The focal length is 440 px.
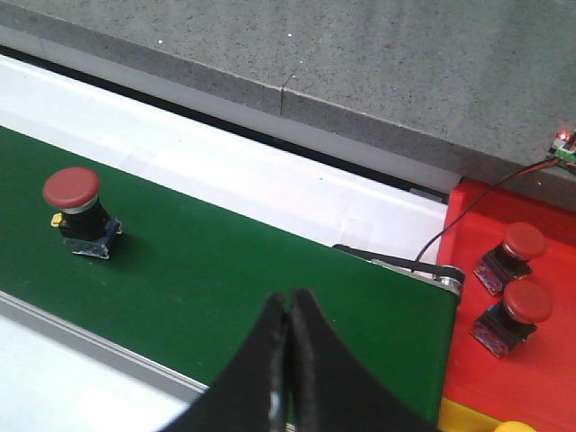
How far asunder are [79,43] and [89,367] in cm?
40.1

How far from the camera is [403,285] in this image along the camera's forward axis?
1.218 feet

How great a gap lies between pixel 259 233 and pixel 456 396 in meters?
0.207

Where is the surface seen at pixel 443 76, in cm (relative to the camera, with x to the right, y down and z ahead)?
(18.8, -15.3, 53.0)

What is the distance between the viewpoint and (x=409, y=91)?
50.6cm

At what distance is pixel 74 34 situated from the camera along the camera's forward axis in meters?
0.561

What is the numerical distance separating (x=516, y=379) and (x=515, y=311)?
3.17 inches

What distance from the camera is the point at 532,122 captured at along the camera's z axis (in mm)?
484

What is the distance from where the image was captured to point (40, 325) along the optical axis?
40.2 centimetres

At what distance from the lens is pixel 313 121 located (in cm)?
50.6

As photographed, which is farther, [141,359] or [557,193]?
[557,193]

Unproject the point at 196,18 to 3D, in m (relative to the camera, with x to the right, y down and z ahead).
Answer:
(-0.114, -0.241, 0.574)

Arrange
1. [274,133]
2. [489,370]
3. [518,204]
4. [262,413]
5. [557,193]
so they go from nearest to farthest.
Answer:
[262,413] → [489,370] → [557,193] → [518,204] → [274,133]

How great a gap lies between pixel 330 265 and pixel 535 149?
0.253 metres

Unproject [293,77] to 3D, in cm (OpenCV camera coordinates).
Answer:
(1.0, -14.6, 50.7)

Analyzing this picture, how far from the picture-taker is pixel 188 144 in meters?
0.563

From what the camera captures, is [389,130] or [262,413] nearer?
[262,413]

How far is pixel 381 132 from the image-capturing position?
0.480 metres

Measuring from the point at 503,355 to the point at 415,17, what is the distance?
0.453 meters

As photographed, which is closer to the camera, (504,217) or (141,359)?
(141,359)

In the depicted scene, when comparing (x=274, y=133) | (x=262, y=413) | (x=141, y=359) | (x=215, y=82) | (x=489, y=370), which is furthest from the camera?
(x=274, y=133)

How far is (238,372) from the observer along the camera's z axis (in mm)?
76

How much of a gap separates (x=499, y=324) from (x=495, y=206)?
0.158 meters
